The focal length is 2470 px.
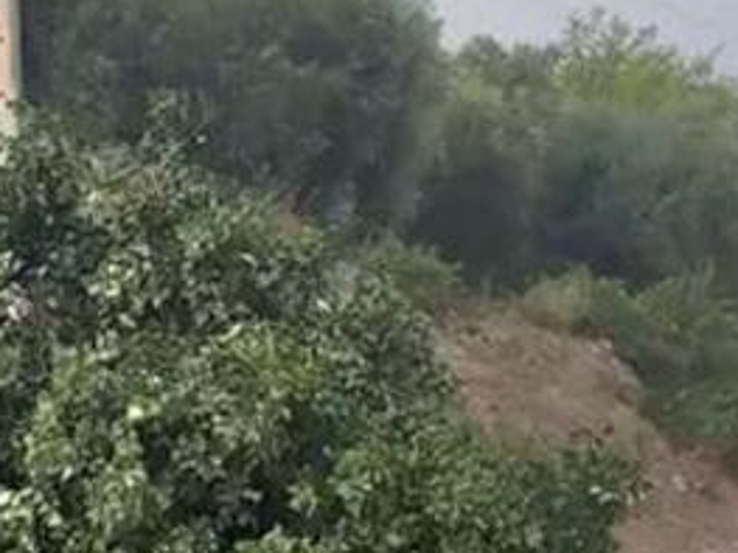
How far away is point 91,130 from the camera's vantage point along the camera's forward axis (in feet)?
47.3

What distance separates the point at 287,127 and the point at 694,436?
7.28m

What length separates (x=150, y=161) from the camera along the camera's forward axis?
12.9 metres

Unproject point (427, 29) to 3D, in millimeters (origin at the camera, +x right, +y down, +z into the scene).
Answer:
(831, -3531, 35716)

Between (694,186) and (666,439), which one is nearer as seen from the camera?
(666,439)

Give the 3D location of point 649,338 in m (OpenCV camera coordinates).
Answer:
(4.09, 0.91, 36.76)

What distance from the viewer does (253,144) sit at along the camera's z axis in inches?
1301

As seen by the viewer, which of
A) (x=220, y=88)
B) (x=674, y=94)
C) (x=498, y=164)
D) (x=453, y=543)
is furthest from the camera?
(x=674, y=94)

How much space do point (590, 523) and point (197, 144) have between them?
3.20m

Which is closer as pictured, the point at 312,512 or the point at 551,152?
the point at 312,512

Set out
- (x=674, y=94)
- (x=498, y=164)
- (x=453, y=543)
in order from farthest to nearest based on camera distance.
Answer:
1. (x=674, y=94)
2. (x=498, y=164)
3. (x=453, y=543)

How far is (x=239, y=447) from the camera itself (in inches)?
447

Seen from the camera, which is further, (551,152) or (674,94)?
(674,94)

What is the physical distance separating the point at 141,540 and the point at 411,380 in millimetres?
2425

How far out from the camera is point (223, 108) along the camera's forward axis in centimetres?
3255

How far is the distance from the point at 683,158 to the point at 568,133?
2.24m

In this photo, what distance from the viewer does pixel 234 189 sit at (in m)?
13.5

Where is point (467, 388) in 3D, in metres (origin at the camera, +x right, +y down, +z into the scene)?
(1.25, 1.44, 31.83)

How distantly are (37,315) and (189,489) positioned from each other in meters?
1.41

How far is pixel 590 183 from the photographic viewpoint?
1710 inches

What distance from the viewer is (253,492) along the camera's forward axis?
38.2 feet

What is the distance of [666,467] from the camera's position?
33.8 meters

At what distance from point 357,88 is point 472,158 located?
5.66 metres
